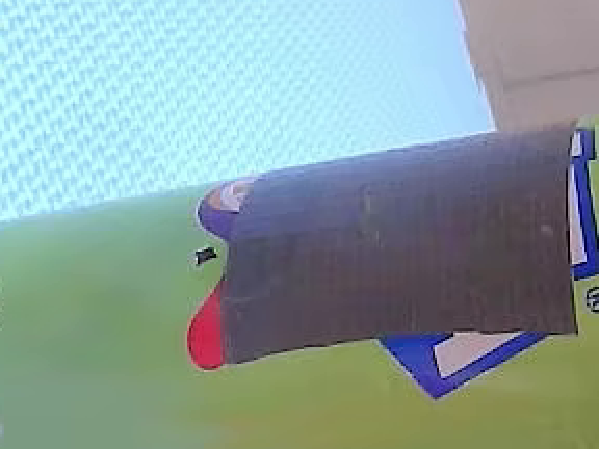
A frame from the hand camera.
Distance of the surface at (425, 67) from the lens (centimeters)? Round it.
56 cm
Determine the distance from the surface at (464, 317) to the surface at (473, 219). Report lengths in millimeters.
13 mm
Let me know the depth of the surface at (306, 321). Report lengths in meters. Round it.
0.19 m
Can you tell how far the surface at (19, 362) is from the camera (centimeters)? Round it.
21 cm
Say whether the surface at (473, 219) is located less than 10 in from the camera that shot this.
yes
